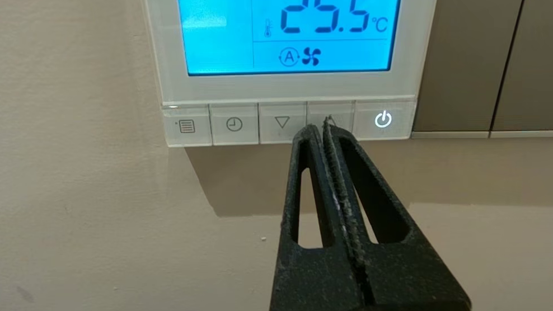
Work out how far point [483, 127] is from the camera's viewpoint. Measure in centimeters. About 12.9 cm.
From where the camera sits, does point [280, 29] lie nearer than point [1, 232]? yes
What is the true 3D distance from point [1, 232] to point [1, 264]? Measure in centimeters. About 2.0 cm.
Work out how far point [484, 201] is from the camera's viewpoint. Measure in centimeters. Point [484, 201] sits about 16.6 cm away.
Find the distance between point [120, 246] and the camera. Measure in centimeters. I'd say 16.5 cm.
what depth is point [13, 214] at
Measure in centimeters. Its depth is about 15.3 cm.
